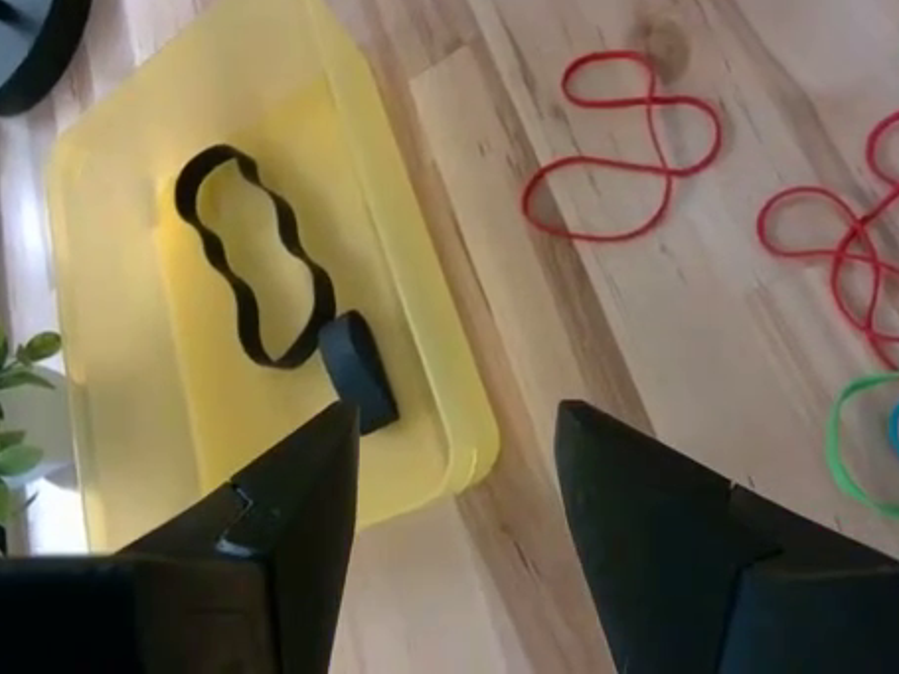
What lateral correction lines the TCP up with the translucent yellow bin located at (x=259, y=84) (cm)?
Left by 9.4cm.
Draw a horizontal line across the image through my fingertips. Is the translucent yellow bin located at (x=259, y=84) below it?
No.
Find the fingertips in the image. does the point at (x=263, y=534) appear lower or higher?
Lower.
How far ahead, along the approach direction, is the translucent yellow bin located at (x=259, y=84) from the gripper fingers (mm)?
275mm.
